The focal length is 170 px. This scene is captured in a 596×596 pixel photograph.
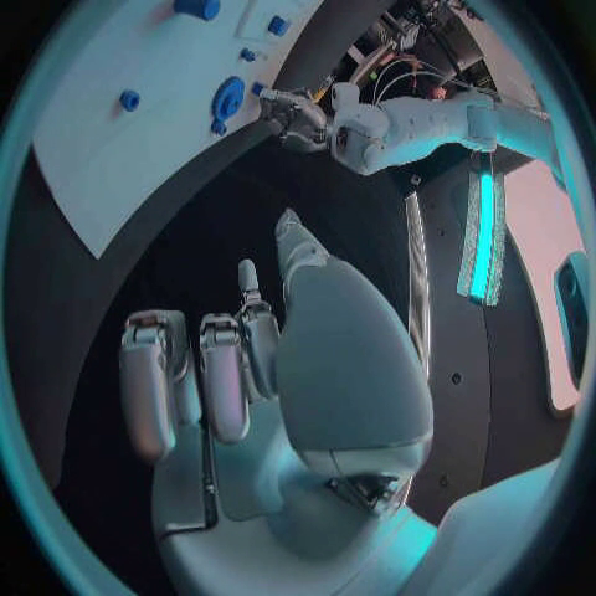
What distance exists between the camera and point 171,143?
0.156 m

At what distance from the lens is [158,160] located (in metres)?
0.153

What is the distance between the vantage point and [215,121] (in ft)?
0.650

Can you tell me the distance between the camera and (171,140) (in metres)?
0.153
